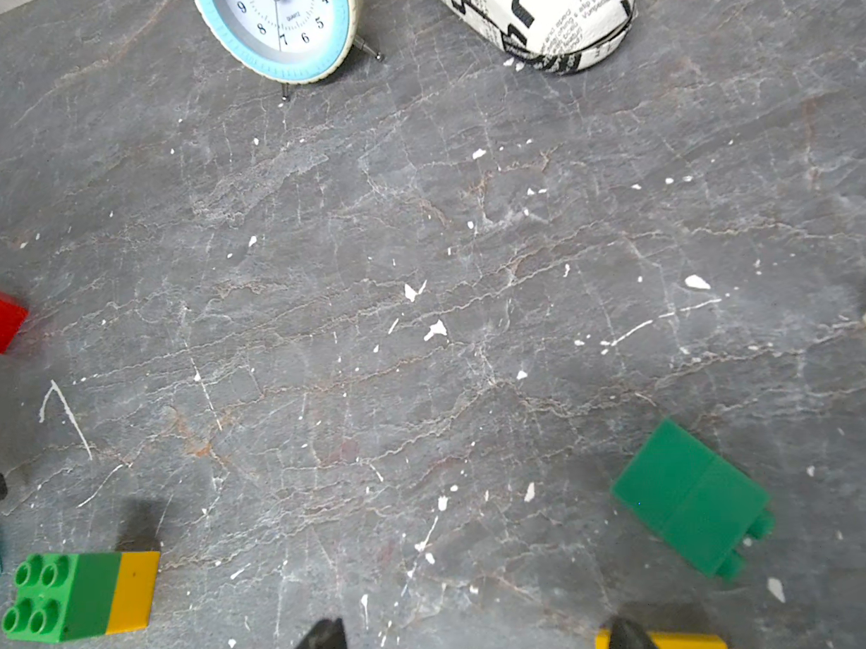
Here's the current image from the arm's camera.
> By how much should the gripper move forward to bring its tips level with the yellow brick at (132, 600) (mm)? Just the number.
85
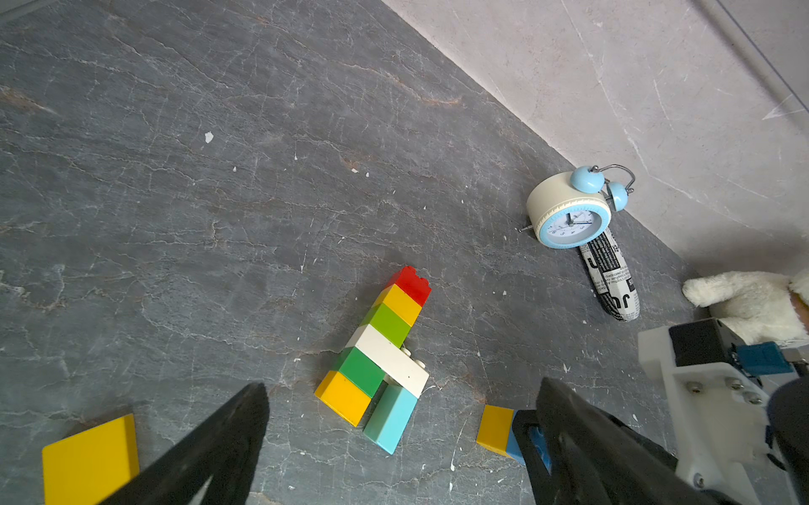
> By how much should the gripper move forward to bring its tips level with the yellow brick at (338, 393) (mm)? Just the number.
69
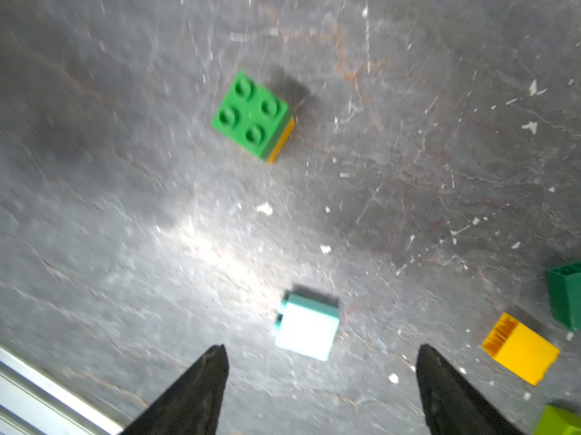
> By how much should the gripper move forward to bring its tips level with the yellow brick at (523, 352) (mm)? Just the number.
56
